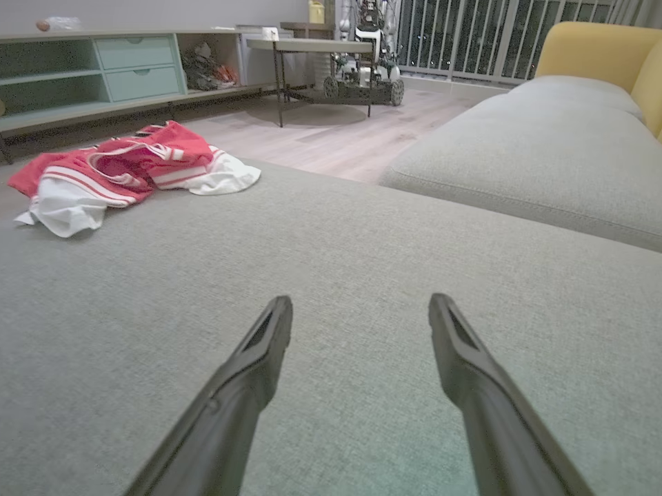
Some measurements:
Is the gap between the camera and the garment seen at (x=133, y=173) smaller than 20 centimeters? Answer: No
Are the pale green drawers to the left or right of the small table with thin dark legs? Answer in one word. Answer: Left
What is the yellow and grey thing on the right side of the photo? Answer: It is a sofa with grey cushions.
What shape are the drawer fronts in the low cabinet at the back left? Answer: The drawer fronts are rectangular.
